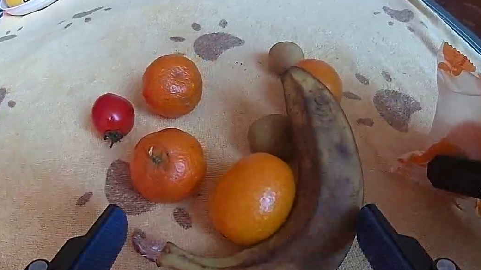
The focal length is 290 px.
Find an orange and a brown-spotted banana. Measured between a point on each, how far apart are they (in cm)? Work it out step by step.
Orange: at (253, 197), depth ~ 11.7 cm
Brown-spotted banana: at (320, 158), depth ~ 12.0 cm
Gap in the image plane ~ 3.3 cm
Depth gap = 12.0 - 11.7 = 0.3 cm
Total distance = sqrt(gap in the image plane**2 + depth gap**2) = sqrt(3.3**2 + 0.3**2) = 3.3 cm
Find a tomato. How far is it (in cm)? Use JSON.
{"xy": [112, 114], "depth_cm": 16.2}
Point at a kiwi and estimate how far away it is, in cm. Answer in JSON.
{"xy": [272, 135], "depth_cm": 15.2}
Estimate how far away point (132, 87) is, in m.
0.210
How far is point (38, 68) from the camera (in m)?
0.230
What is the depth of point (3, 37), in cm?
29.1
